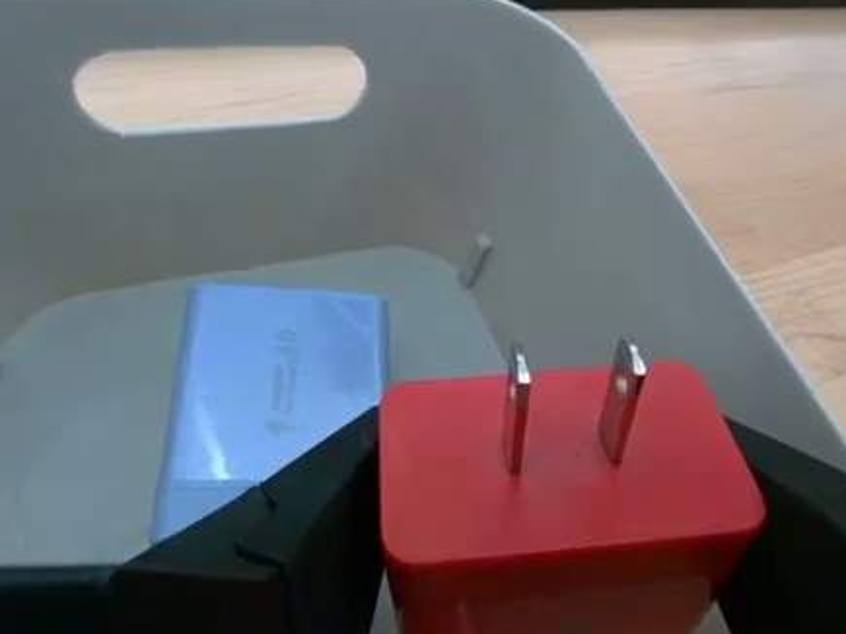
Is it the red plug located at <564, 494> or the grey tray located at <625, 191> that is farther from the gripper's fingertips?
The grey tray.
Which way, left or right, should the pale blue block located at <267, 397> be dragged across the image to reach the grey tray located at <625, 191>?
Right.
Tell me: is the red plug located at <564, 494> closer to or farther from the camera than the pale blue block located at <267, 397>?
Closer.
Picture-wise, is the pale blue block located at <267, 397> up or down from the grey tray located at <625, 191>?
Down.
